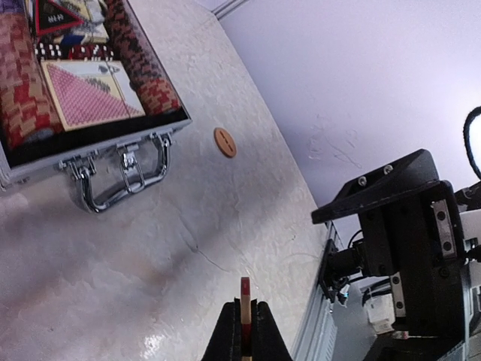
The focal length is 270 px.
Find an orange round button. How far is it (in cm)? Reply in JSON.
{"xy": [224, 141], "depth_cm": 38.8}
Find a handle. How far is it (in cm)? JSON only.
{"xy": [119, 176], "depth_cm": 20.9}
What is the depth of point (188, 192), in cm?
28.0
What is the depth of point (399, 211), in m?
0.149
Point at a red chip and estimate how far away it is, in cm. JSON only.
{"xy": [246, 290], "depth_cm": 9.0}
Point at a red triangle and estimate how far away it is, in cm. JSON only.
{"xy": [56, 14], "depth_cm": 15.6}
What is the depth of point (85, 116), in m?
0.170
